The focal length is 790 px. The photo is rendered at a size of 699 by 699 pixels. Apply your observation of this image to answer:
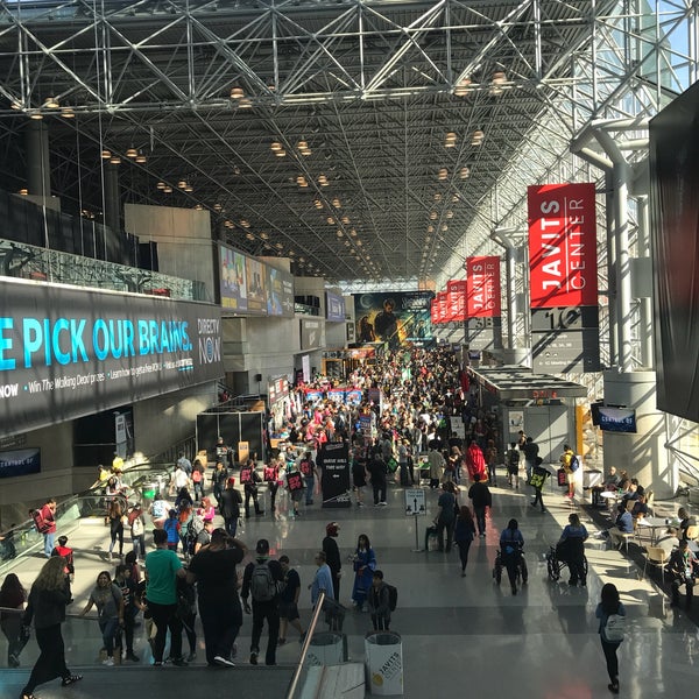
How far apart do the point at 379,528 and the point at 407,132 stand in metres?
22.2

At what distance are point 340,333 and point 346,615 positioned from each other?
59.9m

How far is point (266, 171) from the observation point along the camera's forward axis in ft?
134

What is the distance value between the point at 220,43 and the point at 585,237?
9.82m

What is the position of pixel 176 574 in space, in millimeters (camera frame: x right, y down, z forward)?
(-1443, 1880, 6602)

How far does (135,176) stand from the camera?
4131 centimetres

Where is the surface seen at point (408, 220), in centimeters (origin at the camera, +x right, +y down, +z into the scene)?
(431, -943, 5797)

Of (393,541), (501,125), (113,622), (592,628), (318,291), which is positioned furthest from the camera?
(318,291)

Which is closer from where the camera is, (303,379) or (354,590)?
(354,590)

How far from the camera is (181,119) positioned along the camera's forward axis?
2973 cm

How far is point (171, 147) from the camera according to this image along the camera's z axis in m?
33.0

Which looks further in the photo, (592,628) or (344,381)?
(344,381)

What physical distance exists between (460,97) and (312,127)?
645 centimetres

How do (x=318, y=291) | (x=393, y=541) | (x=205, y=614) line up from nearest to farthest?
1. (x=205, y=614)
2. (x=393, y=541)
3. (x=318, y=291)

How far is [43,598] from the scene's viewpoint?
584cm

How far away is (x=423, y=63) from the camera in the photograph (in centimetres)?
2570

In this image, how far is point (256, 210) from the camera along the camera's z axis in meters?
50.8

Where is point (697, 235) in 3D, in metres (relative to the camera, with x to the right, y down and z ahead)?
(3.37, -1.10, 7.68)

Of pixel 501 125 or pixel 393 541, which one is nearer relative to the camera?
pixel 393 541

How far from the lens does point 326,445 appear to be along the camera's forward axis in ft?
55.0

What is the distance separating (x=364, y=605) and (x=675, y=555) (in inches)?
165

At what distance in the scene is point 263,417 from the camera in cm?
2369

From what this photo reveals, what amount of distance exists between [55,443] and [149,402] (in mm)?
3334
